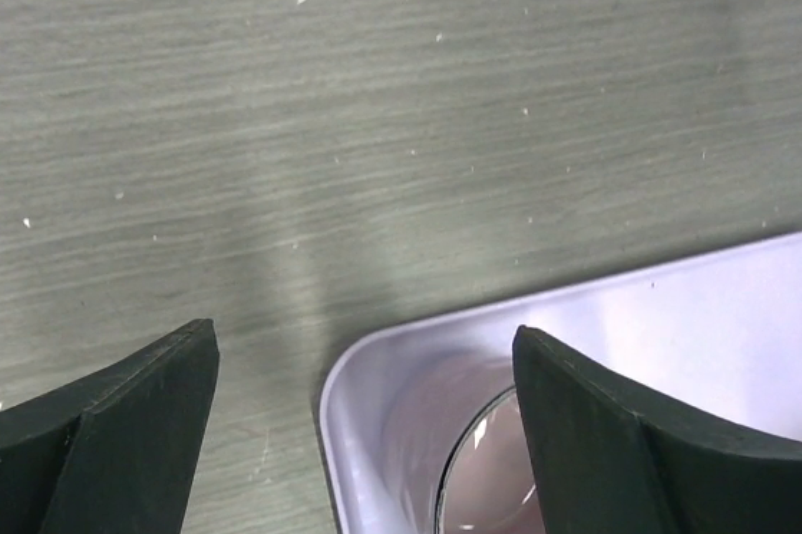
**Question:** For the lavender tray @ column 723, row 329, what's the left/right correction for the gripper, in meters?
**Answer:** Something like 0.183m right.

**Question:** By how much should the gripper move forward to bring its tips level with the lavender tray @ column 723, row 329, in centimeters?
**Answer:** 7.8cm from the fingertips.

